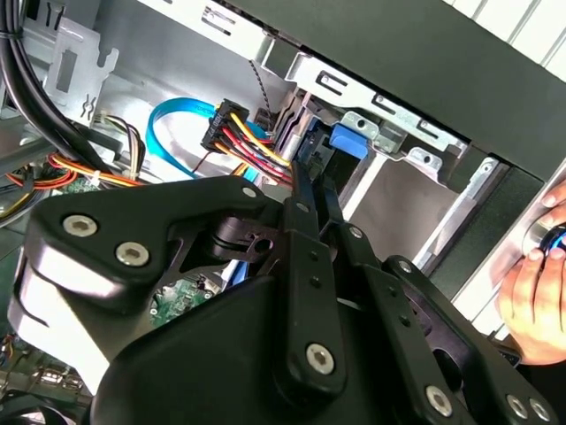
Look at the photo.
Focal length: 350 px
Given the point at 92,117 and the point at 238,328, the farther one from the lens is the point at 92,117.
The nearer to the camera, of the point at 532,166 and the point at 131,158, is the point at 532,166.
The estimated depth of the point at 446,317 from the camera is 10.0 centimetres.
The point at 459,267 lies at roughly 16.5 centimetres from the camera.
